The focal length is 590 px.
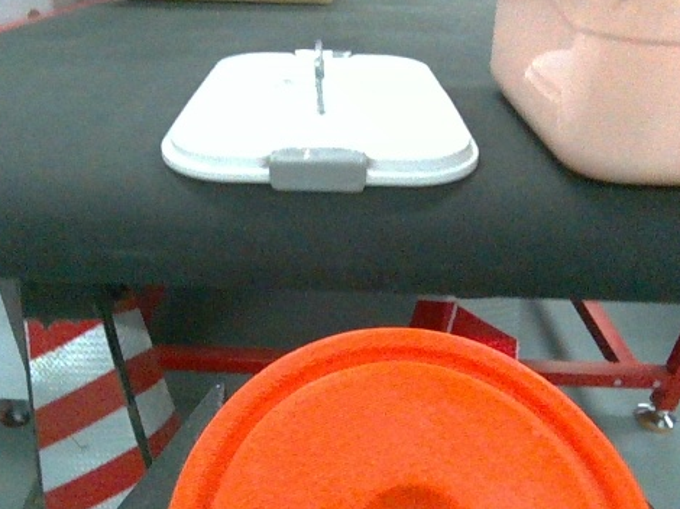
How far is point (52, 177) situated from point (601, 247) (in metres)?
0.39

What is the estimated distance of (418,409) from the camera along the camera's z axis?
0.07 meters

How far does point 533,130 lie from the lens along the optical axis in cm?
51.2

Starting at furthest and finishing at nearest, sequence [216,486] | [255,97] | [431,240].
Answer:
1. [255,97]
2. [431,240]
3. [216,486]

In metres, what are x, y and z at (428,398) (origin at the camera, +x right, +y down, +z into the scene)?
(0.010, 0.016, 0.065)

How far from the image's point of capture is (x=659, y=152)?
15.13 inches

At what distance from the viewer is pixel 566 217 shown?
15.88 inches

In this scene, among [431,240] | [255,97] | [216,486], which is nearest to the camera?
[216,486]

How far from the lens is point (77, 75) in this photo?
2.186ft

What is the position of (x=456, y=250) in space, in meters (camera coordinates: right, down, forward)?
(0.078, -0.002, 0.402)

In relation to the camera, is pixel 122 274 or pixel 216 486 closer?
pixel 216 486

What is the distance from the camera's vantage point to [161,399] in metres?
0.90

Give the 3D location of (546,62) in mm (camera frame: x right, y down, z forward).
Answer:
(151, -142, 443)

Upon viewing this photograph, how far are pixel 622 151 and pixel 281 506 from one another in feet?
1.28

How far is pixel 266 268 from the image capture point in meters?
0.41

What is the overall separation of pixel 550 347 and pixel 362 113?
124.4 centimetres

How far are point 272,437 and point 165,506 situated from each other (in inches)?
0.61

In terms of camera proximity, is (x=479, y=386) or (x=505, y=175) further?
(x=505, y=175)

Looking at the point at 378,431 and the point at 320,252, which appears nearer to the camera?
the point at 378,431

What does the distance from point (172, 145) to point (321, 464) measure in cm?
40.0

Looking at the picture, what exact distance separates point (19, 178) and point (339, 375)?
41.9 cm

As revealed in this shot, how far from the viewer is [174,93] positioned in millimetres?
606

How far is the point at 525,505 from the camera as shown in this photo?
6.3 cm
